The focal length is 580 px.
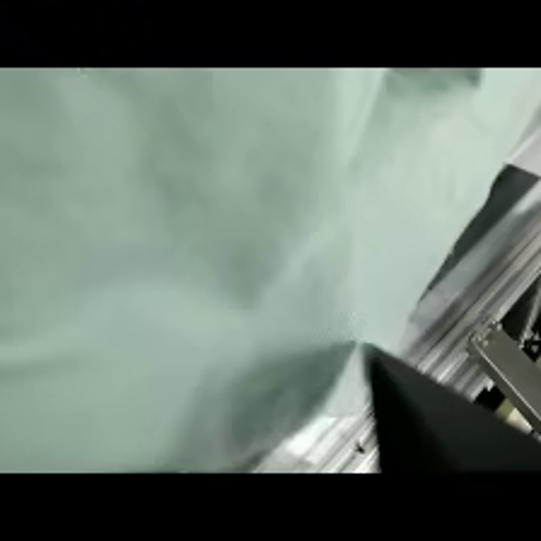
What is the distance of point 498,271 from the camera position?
0.498 m

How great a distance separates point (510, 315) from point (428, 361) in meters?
0.169

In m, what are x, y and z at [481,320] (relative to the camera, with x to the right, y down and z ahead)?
(0.191, 0.034, 0.482)

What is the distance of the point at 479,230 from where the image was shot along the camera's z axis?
0.423 meters

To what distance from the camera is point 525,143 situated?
0.444 m

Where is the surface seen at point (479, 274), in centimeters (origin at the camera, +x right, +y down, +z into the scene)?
(18.2, -0.5, 46.4)

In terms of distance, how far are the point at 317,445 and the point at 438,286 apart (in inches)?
5.44

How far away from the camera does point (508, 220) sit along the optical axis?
44.7cm

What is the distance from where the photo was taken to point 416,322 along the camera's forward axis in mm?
411

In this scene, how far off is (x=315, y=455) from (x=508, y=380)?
16.7 cm

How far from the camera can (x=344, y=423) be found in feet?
1.331

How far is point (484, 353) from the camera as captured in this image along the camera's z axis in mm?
465

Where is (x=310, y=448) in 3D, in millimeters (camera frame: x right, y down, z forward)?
(38, 111, 382)

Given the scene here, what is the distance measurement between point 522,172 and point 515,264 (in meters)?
0.096

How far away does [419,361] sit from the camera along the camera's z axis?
0.463 m

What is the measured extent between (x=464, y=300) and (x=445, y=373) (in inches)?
2.40

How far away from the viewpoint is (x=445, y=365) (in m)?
0.468

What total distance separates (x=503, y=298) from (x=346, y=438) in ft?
0.630
